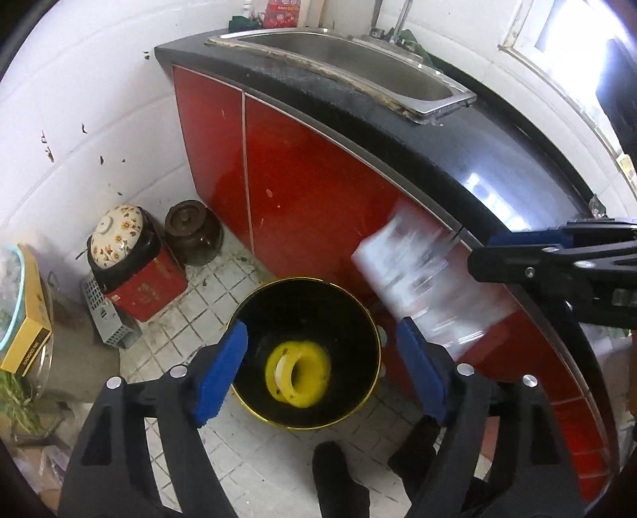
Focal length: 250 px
I wonder if pixel (409,183) is further away from the camera than pixel (217,299).
=> no
the depth at pixel (279,60)? Give it in mm. No need to be exact. Number only.
=> 258
From this vantage point, how far off is pixel (372,401)? Give it in mm. No need to be exact. Number only.
=> 750
Depth of pixel (255,193) from the viewer? Give it in mm. No need to be exact. Number only.
=> 518
How far from the camera would you say pixel (325,157) is? Give it in mm. No need to be exact. Number only.
=> 298
Camera distance of pixel (287,300)? Give it in mm. No need to be exact. Number only.
=> 456
